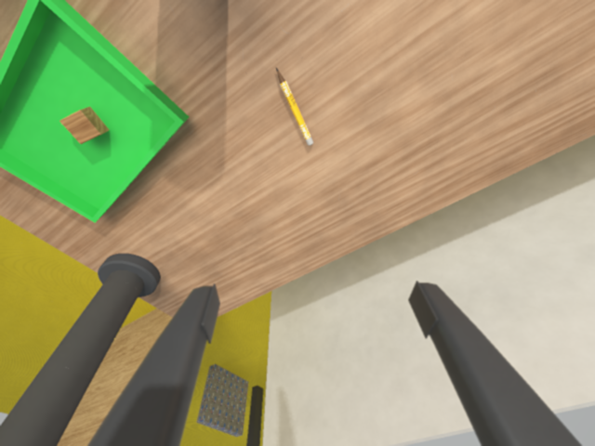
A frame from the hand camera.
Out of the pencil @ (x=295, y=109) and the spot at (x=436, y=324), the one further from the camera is the pencil @ (x=295, y=109).
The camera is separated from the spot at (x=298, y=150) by 33cm.
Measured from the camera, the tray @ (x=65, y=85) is 27cm away.
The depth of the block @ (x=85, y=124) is 28cm.
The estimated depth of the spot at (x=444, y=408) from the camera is 44cm.
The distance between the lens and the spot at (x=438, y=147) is 33cm.
